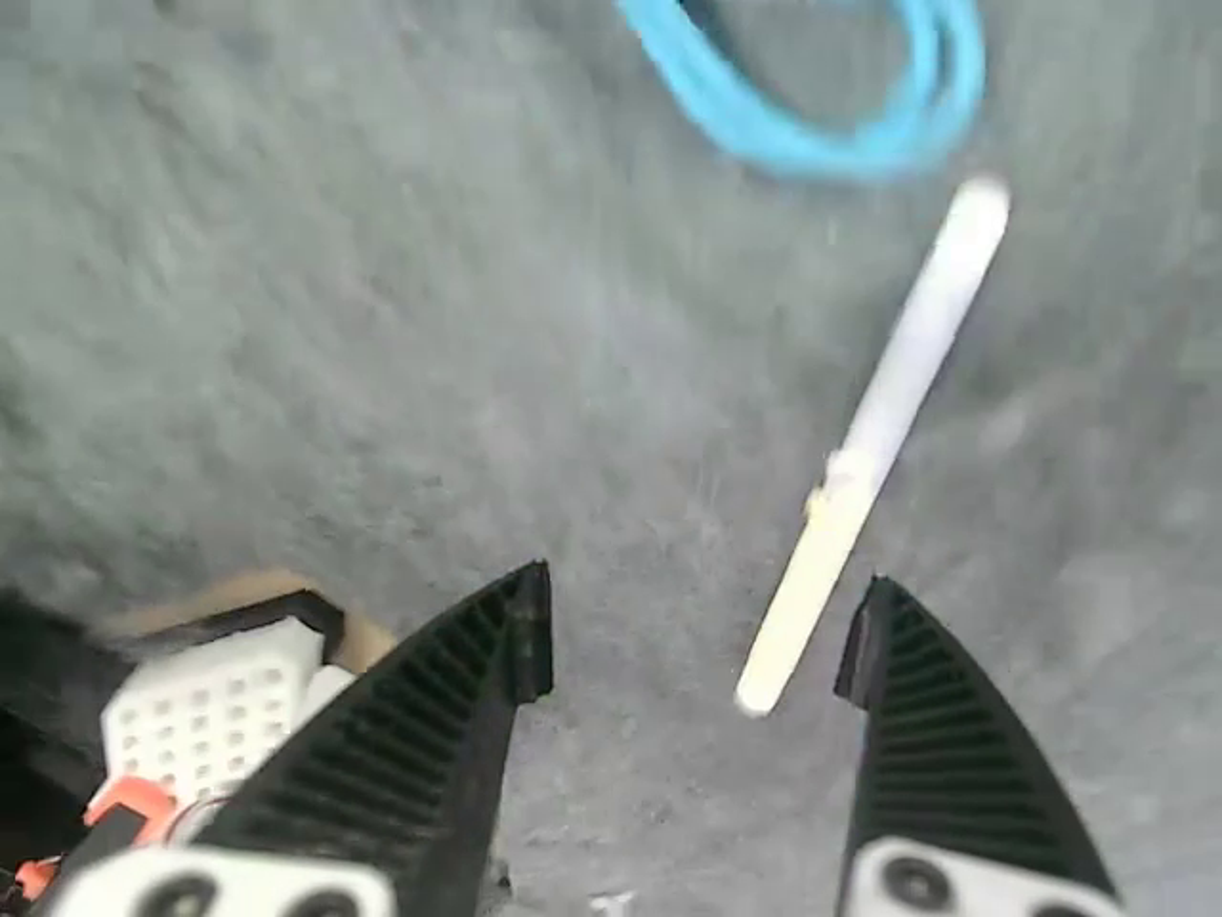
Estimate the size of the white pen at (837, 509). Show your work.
Actual span: about 14.9 cm
Opposite edges: (741, 710), (996, 180)
Apparent span = sqrt((996 - 741)^2 + (710 - 180)^2) = 588 px
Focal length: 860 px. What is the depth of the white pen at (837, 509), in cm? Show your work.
Distance from the camera = focal length * actual span / apparent span = 860 * 14.9 / 588 = 21.8 cm
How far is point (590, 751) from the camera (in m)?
0.249
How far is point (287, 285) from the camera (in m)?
0.193
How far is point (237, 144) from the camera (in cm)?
18.0
